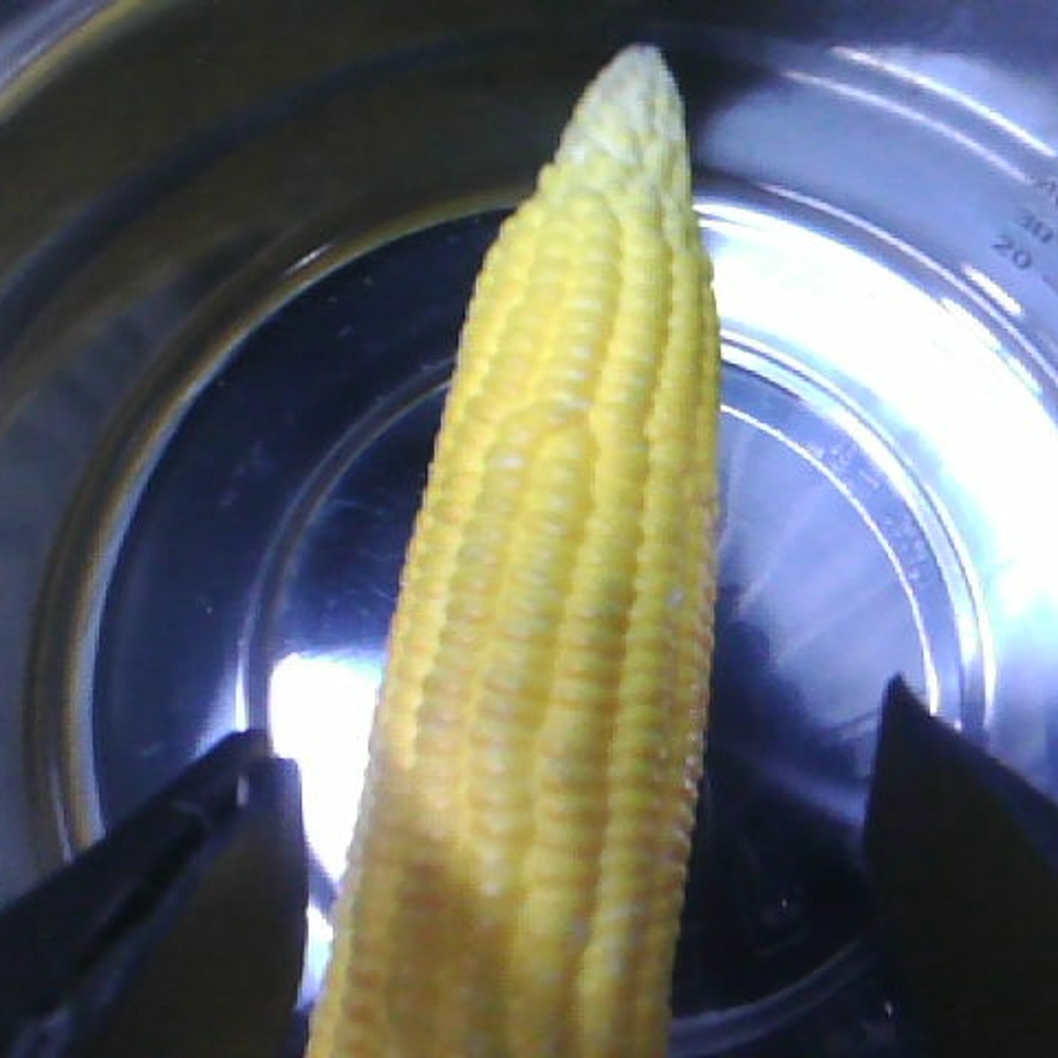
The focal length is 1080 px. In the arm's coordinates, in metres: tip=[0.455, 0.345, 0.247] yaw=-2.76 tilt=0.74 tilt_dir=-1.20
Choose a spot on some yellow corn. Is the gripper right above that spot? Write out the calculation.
Yellow corn: pixel (567, 598)
Spot straight below the gripper: (587, 805)
Gap right in the picture ~ -0.001 m
Gap up in the picture ~ 0.023 m
Picture right, in the arm's axes = (cos(yaw), sin(yaw)) = (cos(-2.76), sin(-2.76)) = (-0.928, -0.372)
Picture up, in the arm's axes = (-sin(yaw), cos(yaw)) = (0.372, -0.928)
Move = gap right * picture right + gap up * picture up = -0.001 * (-0.928, -0.372) + 0.023 * (0.372, -0.928) = (0.009, -0.021) m
Target = tip + move = (0.455, 0.345) + (0.009, -0.021) = (0.464, 0.324) m
Distance to move = sqrt(0.009**2 + (-0.021)**2) = 0.023 m
Lined up (within 0.02 m)? 0.023 >= 0.02, so no
